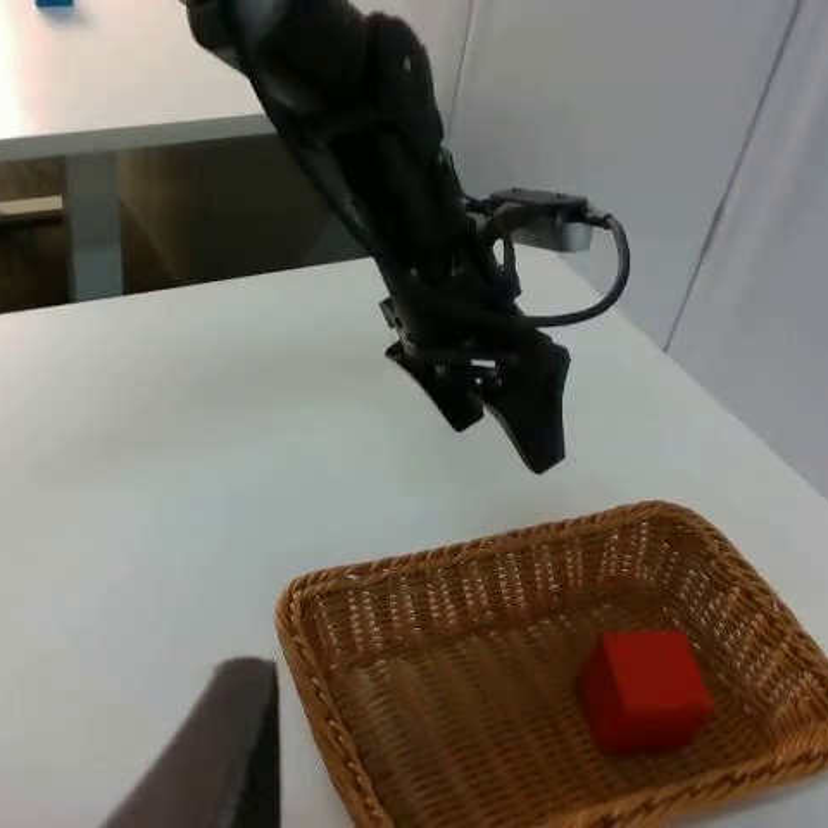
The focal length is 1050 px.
Question: Give me the direct distance from the brown wicker basket @ (347, 654) to the red cube @ (647, 689). In cm, please.
Answer: Somewhere around 16.7 cm.

Question: With the gripper opened to 15 cm, will the red cube fit between the fingers?
Answer: Yes

